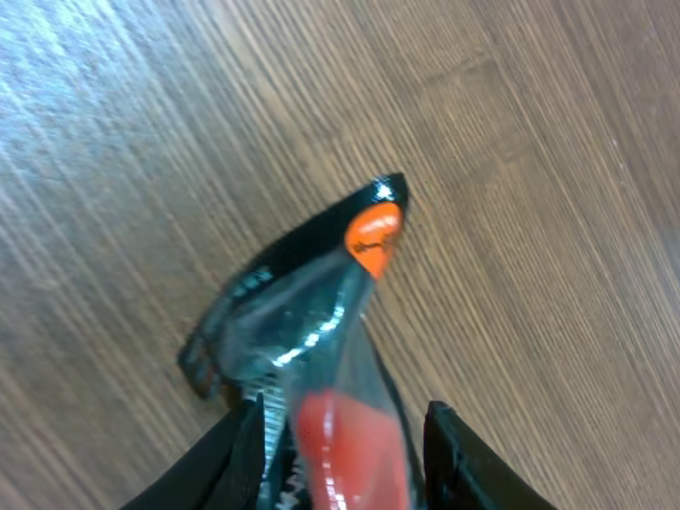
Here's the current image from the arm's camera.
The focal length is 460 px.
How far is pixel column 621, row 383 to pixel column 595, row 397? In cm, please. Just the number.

1.8

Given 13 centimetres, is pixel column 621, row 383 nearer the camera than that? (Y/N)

N

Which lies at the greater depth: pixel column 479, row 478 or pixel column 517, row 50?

pixel column 517, row 50

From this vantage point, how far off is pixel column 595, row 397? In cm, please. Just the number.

18.6

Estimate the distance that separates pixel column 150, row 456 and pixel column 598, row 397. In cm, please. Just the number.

17.0

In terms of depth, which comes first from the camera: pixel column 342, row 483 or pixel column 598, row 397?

pixel column 342, row 483

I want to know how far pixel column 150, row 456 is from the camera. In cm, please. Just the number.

11.5

